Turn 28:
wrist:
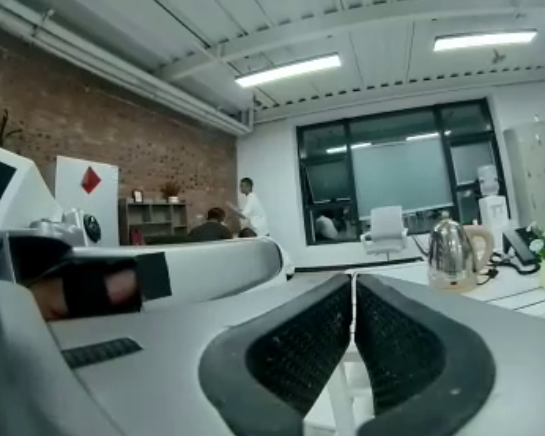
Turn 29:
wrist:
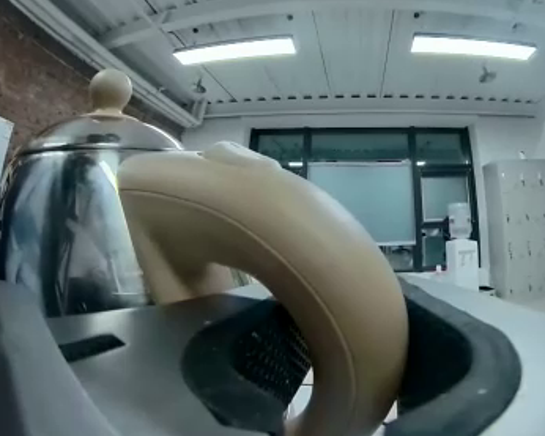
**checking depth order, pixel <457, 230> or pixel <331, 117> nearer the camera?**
Pixel <457, 230>.

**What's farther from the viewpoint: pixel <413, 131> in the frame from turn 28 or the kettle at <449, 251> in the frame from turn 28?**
Pixel <413, 131> in the frame from turn 28.

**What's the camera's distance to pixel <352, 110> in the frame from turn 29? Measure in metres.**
2.98 meters.

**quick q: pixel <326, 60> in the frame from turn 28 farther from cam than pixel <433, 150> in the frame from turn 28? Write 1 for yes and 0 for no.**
0

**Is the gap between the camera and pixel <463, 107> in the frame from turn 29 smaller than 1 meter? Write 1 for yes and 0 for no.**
0

